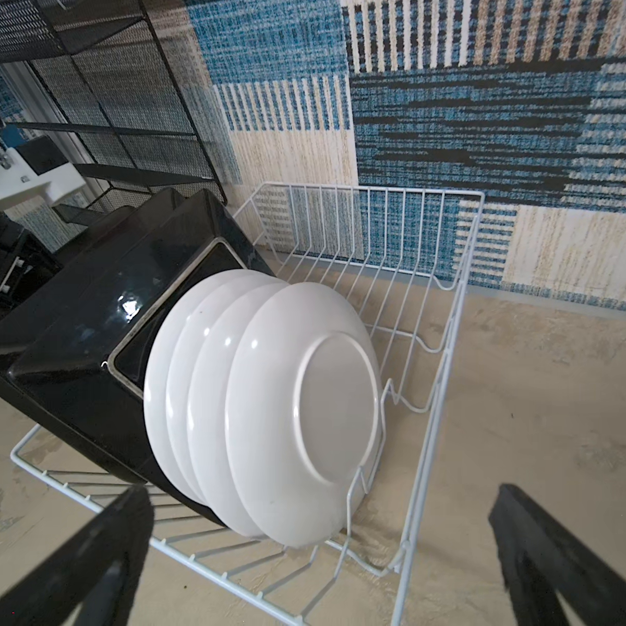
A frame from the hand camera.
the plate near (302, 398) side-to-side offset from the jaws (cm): left: 1.1
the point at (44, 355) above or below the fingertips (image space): above
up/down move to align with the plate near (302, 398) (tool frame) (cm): down: 6.7
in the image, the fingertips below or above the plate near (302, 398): below
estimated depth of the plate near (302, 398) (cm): 23.4
